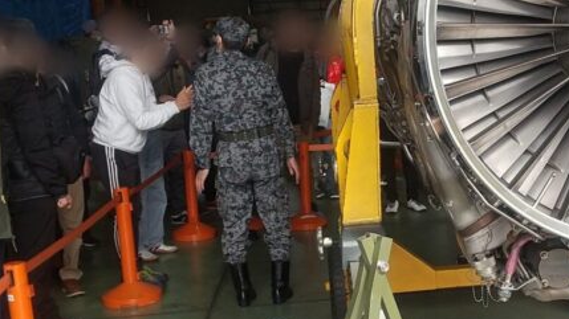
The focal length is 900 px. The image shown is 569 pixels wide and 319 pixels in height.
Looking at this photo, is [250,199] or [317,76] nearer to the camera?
[250,199]

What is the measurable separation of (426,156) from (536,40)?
45cm

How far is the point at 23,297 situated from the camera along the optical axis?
4.02 m

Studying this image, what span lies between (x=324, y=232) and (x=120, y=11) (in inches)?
86.3

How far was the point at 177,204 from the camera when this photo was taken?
8.42 m

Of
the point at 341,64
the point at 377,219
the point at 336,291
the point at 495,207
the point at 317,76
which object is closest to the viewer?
the point at 495,207

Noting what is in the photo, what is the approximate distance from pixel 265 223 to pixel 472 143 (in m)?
3.32

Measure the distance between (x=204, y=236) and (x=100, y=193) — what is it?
123 inches

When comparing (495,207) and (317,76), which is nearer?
(495,207)

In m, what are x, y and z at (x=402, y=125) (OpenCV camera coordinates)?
(0.42, -0.12, 3.21)

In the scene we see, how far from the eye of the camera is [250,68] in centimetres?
539

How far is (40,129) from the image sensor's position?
15.7 feet

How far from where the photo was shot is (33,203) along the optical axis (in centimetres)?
492

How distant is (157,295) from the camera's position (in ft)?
19.7

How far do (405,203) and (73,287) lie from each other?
3452 mm

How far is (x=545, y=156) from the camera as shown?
2.31m

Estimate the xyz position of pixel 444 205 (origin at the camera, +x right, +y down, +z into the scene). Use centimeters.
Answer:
(45, 13, 250)

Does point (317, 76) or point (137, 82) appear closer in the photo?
point (137, 82)

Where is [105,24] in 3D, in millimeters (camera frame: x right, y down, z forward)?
(-1205, -927, 6543)

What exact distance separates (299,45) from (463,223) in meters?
6.61

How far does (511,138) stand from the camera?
7.59 ft

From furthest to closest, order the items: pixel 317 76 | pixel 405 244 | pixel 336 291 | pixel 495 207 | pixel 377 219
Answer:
pixel 317 76
pixel 405 244
pixel 336 291
pixel 377 219
pixel 495 207

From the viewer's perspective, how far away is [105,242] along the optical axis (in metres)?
7.77
